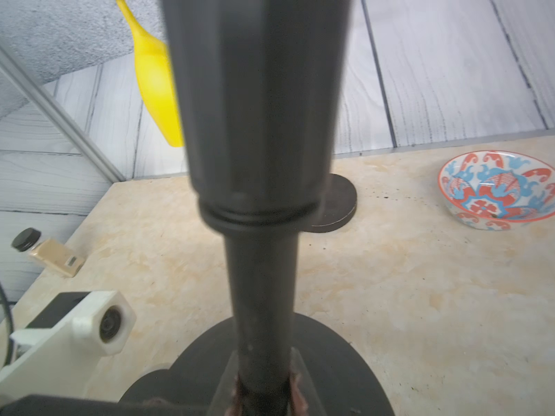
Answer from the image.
Q1. Tell me how far into the scene point (512,163) sits, measured from the camera. I need it in cm. Format: JSON
A1. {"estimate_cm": 32.5}

Q2. For this photo, is point (176,266) or point (141,335) closer to the camera? Format: JSON
A2. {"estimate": "point (141,335)"}

Q3. What distance separates point (138,188) from the camera? I need it in cm. Format: JSON
A3. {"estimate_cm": 61.3}

Q4. From where this photo was taken, how far away is point (109,170)? I need it in cm. Format: JSON
A4. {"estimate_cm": 64.6}

Q5. what depth is point (376,73) at
I need it in cm. Format: JSON
A5. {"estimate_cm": 42.5}

Q6. What's the distance from my viewpoint to point (395,63)? I need it in cm. Format: JSON
A6. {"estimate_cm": 40.9}

